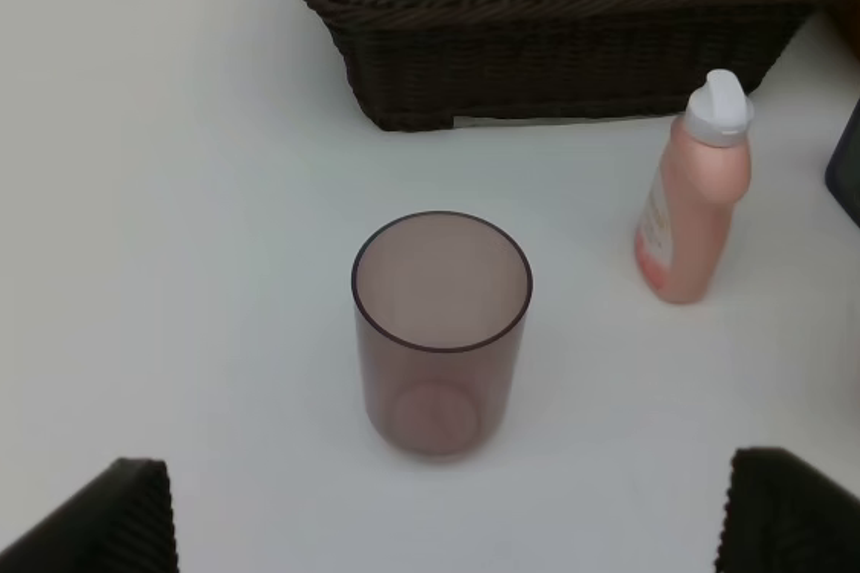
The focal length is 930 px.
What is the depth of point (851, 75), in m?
0.60
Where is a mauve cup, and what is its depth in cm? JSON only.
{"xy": [442, 281], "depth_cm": 40.0}
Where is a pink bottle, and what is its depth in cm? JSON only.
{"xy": [704, 168], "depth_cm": 41.3}
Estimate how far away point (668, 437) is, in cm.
42.3
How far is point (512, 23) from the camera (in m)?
0.48
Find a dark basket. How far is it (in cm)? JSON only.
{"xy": [469, 0], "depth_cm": 46.8}
